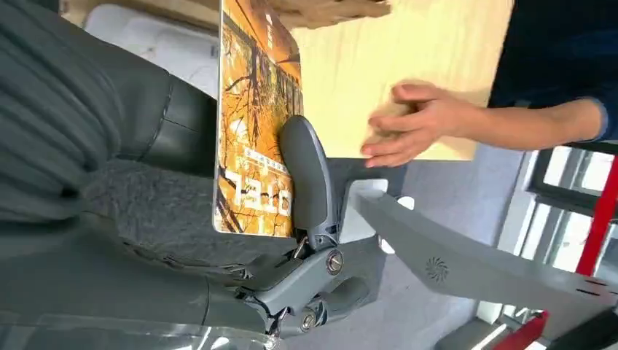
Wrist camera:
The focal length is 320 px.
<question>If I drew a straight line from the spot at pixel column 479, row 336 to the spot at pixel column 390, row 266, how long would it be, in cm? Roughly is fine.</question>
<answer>roughly 186 cm</answer>
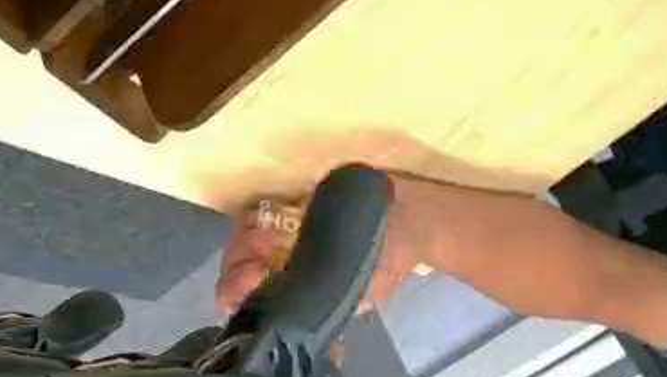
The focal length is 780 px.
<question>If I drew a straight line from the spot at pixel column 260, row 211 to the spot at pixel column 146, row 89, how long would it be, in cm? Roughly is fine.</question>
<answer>roughly 30 cm</answer>
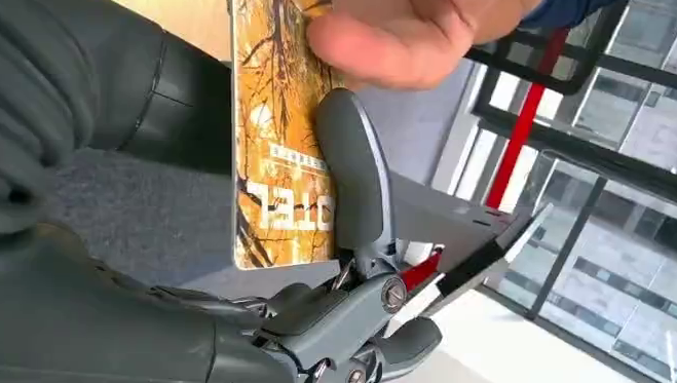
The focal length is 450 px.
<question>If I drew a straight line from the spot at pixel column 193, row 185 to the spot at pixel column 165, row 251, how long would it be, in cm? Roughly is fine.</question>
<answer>roughly 28 cm</answer>
